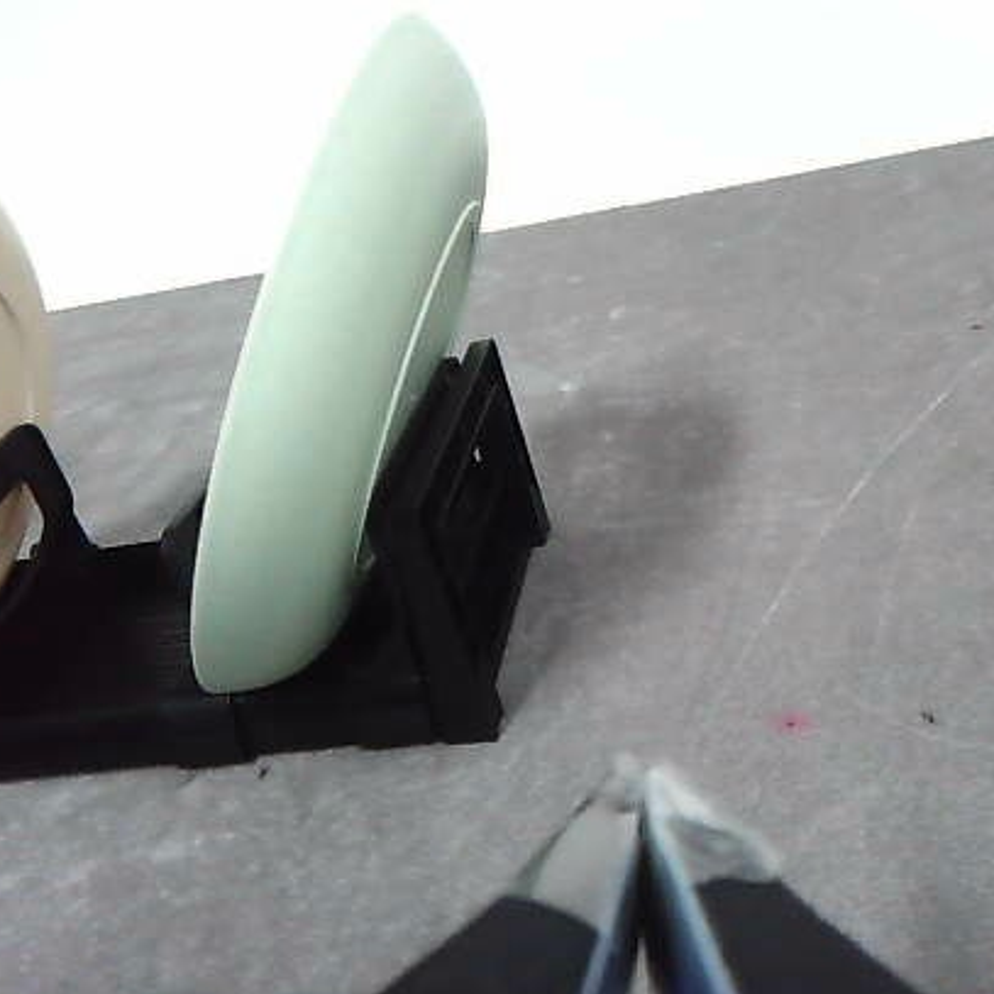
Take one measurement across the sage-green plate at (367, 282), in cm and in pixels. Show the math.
True span ≈ 17.7 cm
Edge pixels: (218, 690), (451, 53)
Apparent span = sqrt((451 - 218)^2 + (690 - 53)^2) = 678 px
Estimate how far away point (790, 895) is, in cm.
9.7
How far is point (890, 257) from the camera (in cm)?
56.6
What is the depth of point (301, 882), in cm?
29.1
